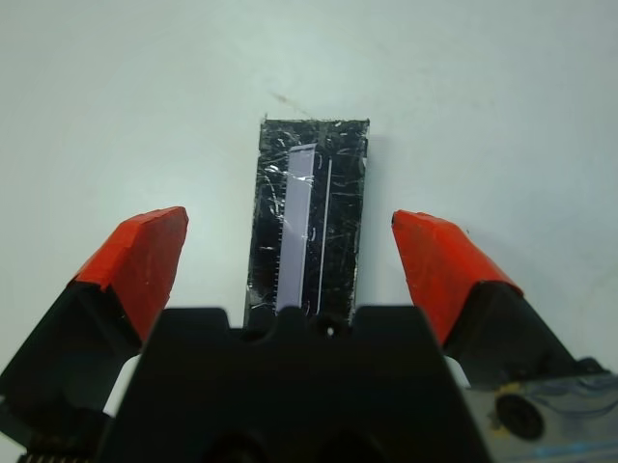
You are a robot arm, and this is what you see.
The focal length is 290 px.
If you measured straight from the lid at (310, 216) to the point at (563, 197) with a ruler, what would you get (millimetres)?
About 148 mm.
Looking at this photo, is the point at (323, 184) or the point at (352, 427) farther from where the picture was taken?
The point at (323, 184).
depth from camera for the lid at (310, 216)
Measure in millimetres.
About 164 mm.
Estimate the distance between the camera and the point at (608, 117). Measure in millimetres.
About 164 mm.
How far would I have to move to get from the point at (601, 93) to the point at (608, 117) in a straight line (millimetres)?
About 15 mm.
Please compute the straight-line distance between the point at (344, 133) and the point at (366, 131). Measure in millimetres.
About 12 mm.
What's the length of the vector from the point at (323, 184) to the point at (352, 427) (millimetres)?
About 135 mm.
